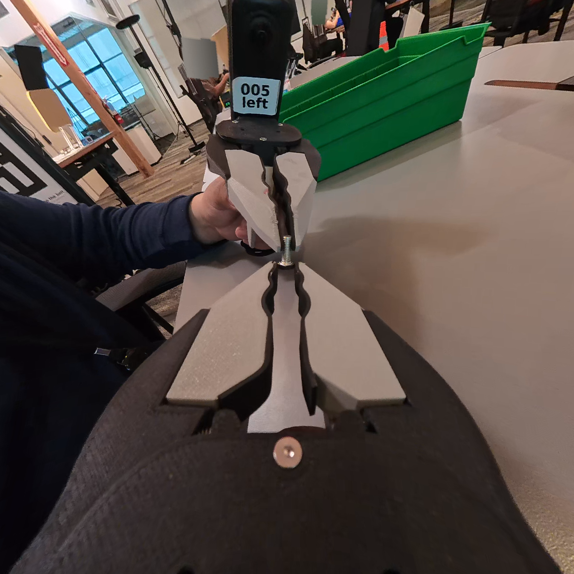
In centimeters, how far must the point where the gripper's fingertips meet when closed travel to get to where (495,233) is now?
19.6

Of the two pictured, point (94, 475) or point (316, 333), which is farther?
point (316, 333)

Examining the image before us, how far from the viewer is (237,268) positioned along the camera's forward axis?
12.14 inches

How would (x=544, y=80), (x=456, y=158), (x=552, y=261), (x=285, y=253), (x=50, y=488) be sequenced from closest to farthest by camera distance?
1. (x=285, y=253)
2. (x=552, y=261)
3. (x=50, y=488)
4. (x=456, y=158)
5. (x=544, y=80)

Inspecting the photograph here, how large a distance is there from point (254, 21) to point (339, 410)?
23.7cm

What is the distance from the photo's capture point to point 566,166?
0.780ft

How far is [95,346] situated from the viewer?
29.5 centimetres

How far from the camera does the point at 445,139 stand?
1.148 ft

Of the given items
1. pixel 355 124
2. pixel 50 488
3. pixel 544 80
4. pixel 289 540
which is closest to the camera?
pixel 289 540

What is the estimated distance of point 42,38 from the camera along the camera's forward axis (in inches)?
125.30

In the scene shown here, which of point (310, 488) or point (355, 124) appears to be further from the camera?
point (355, 124)

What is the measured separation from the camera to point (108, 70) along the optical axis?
4.942 metres

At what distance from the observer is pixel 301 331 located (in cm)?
8.8

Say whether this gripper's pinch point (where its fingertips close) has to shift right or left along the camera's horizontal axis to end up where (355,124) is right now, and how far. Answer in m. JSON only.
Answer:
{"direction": "right", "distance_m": 0.097}

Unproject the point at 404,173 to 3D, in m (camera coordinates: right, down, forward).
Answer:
(0.159, -0.154, 0.327)

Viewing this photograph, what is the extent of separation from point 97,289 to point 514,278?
2.128 feet

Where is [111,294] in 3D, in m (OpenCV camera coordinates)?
(-0.360, 0.015, 0.494)

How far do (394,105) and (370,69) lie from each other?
0.679ft

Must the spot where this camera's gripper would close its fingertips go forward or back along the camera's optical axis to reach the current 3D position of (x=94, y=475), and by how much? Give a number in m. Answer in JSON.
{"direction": "back", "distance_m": 0.103}

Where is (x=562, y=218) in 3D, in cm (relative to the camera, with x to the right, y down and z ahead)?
(22.9, -5.7, 20.0)

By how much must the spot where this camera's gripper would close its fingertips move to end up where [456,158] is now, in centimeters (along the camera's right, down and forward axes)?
(21.9, -15.1, 15.8)

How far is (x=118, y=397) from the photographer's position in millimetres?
64

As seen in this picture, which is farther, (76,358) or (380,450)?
(76,358)

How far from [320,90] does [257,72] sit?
35.3 cm

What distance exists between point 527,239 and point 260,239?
9.09 inches

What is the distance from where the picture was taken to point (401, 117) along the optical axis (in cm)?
34.9

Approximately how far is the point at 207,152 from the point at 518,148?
0.352 m
